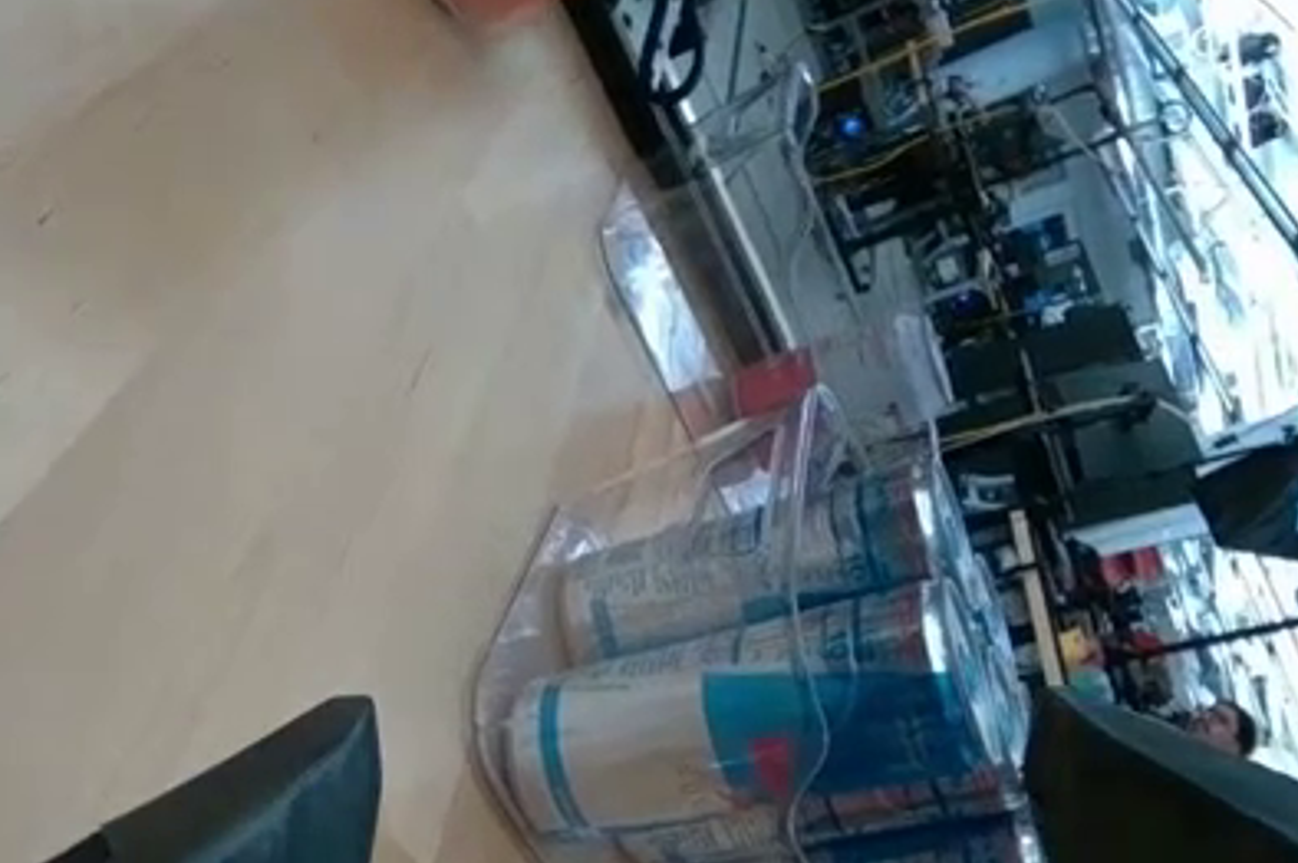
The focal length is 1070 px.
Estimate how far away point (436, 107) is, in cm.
41.2
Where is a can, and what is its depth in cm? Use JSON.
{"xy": [680, 584], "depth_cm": 34.9}
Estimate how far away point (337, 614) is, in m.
0.278
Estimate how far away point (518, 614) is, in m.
0.357
